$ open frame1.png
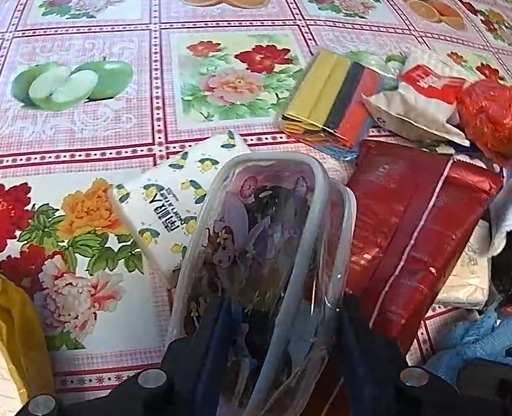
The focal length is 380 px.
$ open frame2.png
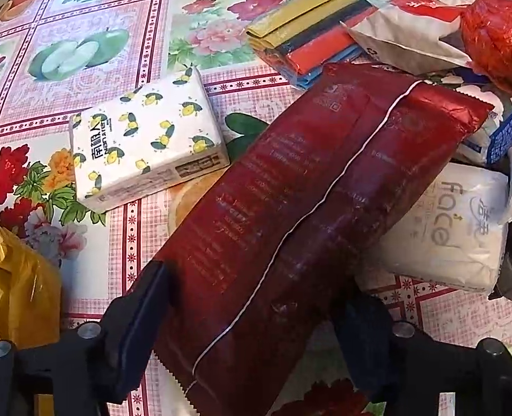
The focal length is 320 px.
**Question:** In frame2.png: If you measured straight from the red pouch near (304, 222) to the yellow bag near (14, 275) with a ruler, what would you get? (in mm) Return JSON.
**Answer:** {"estimate_mm": 115}

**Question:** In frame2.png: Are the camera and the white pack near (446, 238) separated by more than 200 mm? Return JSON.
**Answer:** {"estimate": false}

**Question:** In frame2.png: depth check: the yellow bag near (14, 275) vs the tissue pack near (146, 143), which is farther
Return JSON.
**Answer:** {"estimate": "tissue pack"}

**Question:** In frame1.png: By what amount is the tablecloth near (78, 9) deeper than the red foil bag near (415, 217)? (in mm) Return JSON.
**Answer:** {"estimate_mm": 93}

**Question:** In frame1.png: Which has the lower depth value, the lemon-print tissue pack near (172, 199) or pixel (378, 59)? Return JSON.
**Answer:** {"estimate": "lemon-print tissue pack near (172, 199)"}

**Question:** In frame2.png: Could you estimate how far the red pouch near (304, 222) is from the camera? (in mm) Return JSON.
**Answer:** {"estimate_mm": 104}

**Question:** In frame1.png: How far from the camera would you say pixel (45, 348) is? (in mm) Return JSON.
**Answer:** {"estimate_mm": 141}

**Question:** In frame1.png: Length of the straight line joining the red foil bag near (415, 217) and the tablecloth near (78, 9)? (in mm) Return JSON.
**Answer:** {"estimate_mm": 297}

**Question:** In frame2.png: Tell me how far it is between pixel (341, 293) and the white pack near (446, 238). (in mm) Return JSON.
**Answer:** {"estimate_mm": 48}

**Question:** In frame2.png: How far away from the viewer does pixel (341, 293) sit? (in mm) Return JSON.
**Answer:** {"estimate_mm": 97}

